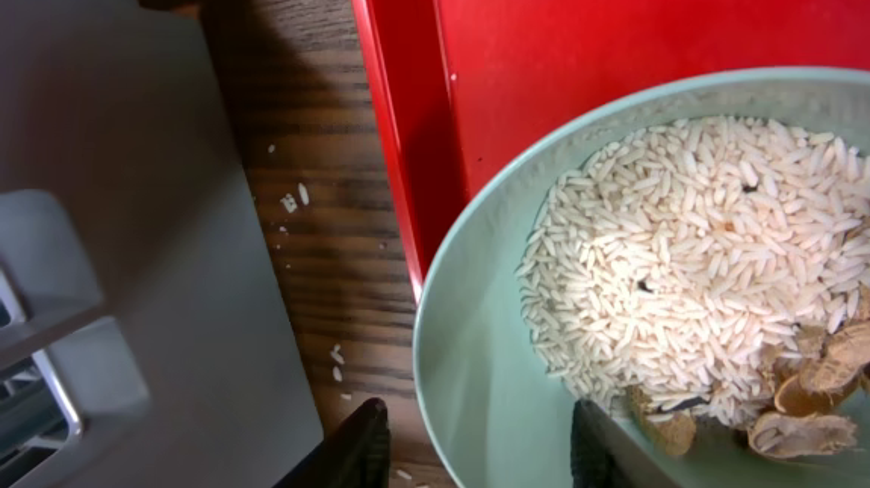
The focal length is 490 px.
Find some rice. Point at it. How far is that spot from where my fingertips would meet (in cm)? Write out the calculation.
Where the fingertips would meet: at (478, 422), depth ≈ 9.5 cm
Rice: at (690, 257), depth ≈ 11.9 cm
Ahead = object depth - fingertip depth = 11.9 - 9.5 = 2.4 cm
Right of the fingertips ≈ 5.1 cm
Down from the fingertips ≈ -3.1 cm
Distance = √(ahead² + right² + down²) = √(2.4² + 5.1² + (-3.1)²) = 6.4 cm
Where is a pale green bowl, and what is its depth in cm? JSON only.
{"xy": [495, 408], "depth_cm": 12.6}
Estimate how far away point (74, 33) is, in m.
0.11
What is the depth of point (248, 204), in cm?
15.8
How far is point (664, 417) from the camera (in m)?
0.14
